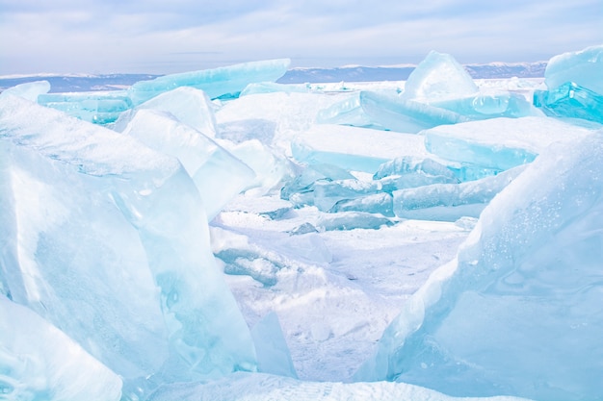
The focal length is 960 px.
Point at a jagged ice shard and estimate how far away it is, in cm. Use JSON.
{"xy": [194, 157], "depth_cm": 466.2}
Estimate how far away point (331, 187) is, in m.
6.257
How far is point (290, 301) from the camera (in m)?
4.610
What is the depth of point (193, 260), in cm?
402.0
